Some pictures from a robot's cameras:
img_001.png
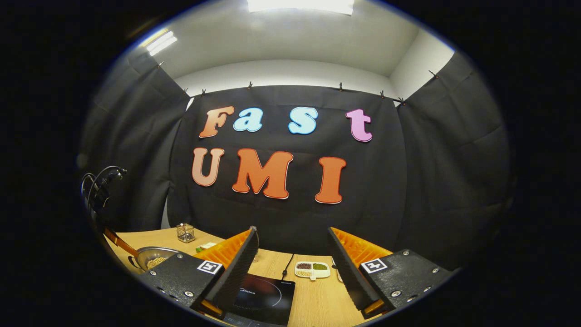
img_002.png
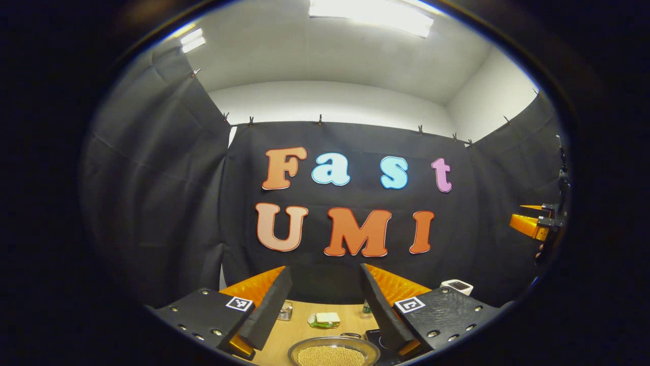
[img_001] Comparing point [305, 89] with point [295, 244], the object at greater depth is point [305, 89].
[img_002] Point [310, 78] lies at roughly 1.878 m from the camera.
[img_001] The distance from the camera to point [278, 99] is 0.871 m.
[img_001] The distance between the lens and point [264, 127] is 0.821 m.
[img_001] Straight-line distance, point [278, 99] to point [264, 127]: 0.260 m.
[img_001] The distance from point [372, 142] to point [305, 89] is 0.610 m.
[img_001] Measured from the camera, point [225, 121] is 0.858 m away.
